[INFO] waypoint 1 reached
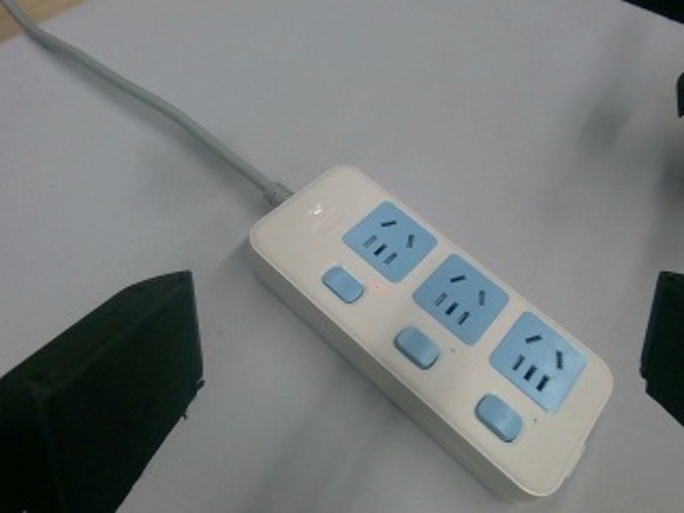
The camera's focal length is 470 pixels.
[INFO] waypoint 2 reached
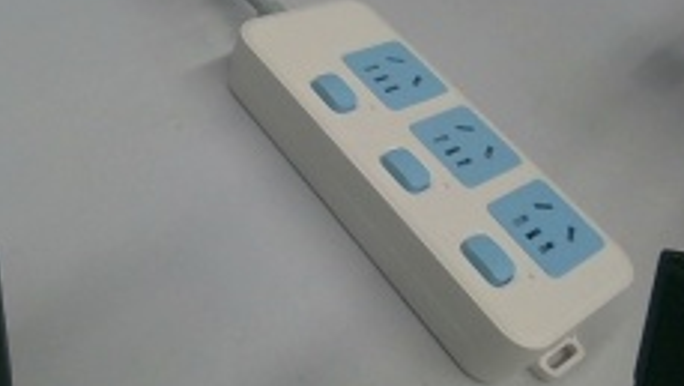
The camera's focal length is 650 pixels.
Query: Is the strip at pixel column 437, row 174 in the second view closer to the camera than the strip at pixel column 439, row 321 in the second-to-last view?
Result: Nope.
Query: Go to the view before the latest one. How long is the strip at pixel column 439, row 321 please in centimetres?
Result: 16.7 cm.
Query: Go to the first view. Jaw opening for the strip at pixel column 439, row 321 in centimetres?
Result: 7.4 cm.
